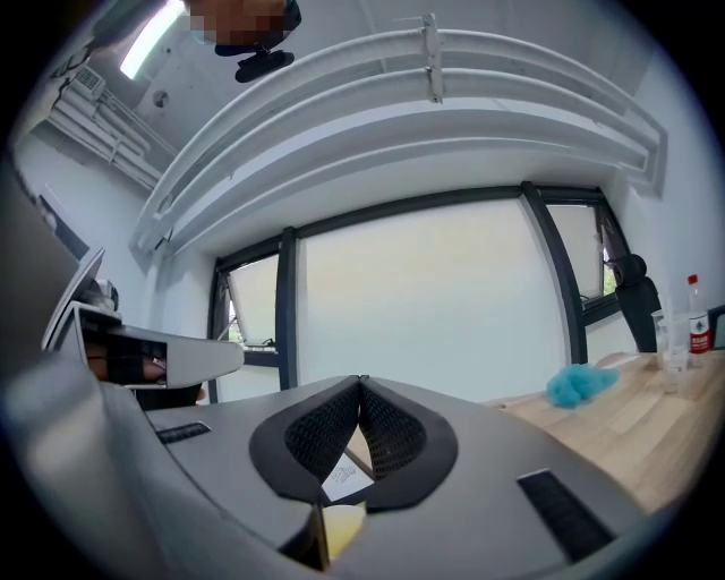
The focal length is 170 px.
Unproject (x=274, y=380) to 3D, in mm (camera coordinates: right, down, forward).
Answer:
(-563, 567, 929)

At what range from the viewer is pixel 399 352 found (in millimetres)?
797

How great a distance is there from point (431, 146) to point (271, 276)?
1.316 metres

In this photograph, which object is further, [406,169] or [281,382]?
[281,382]

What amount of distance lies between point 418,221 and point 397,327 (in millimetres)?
609

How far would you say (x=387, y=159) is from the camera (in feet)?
2.270

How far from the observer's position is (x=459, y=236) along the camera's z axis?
0.839 metres

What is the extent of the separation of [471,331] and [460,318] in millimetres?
82

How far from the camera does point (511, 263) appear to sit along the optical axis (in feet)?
2.401

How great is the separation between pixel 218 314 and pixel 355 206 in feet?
4.598

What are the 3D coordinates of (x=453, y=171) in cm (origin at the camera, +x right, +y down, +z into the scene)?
(45.6, -60.6, 71.5)

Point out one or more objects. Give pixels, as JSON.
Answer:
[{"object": "cup", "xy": [340, 525]}]

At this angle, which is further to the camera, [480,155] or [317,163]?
[317,163]

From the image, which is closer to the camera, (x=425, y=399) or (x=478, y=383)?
(x=425, y=399)

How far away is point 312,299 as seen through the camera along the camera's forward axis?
0.994 m

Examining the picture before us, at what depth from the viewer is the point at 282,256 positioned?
1020 millimetres

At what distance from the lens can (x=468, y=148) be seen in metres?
0.591

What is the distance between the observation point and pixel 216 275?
1220 mm
